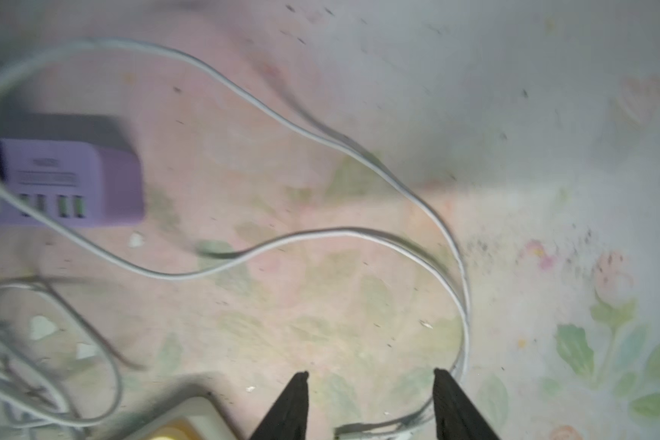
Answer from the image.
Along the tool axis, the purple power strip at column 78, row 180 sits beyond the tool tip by 9.3 cm.
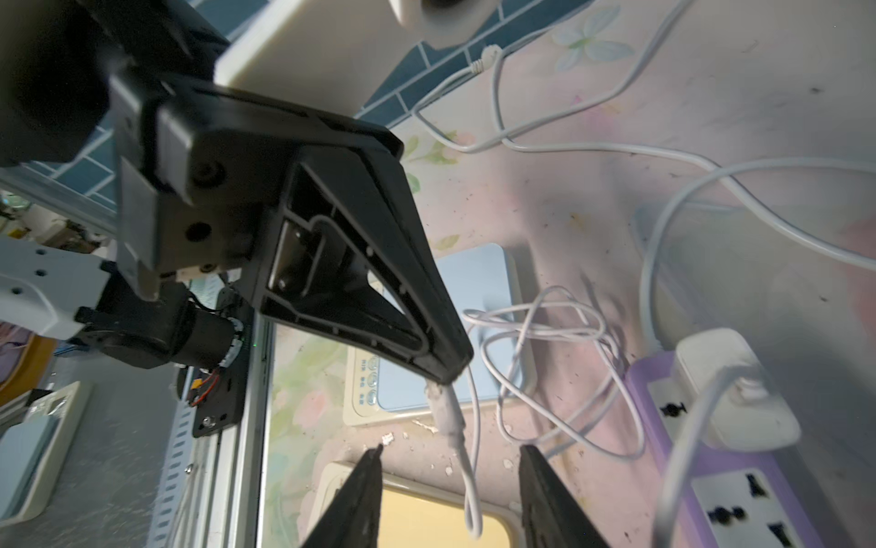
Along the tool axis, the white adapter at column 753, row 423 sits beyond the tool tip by 3.4 cm.
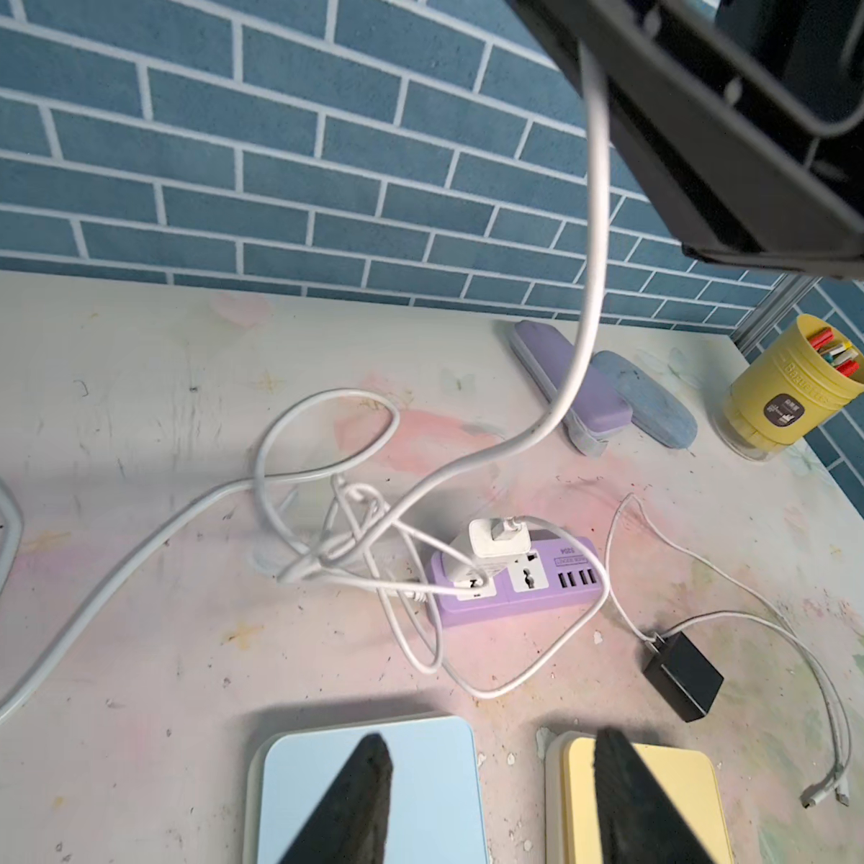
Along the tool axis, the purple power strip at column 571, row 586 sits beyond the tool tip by 25.6 cm.
